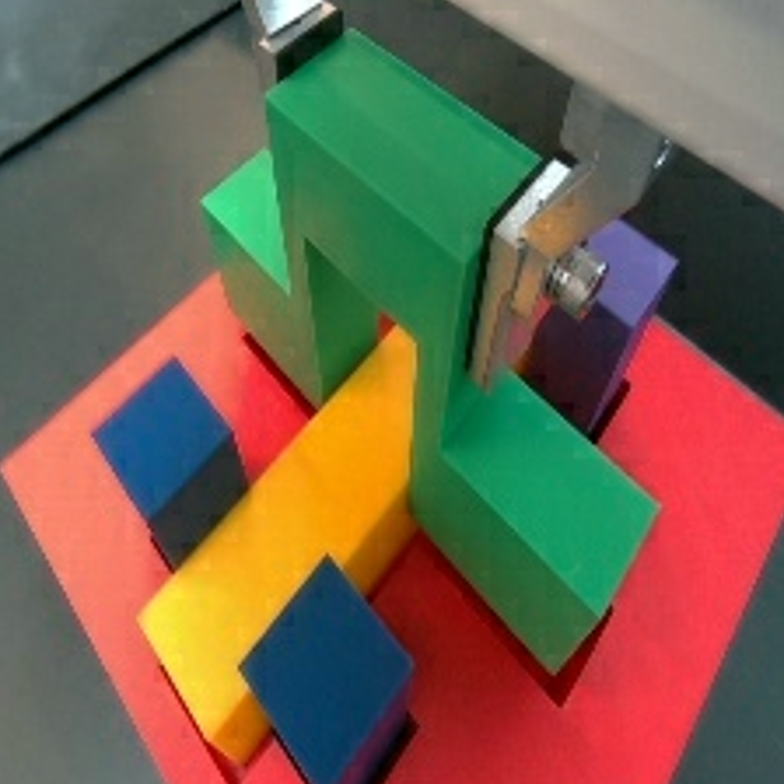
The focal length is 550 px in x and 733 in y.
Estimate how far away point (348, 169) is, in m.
0.122
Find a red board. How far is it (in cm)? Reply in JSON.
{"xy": [726, 470], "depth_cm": 20.8}
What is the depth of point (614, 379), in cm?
19.9
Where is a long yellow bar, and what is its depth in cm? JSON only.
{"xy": [337, 491], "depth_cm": 17.5}
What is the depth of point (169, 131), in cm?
38.7
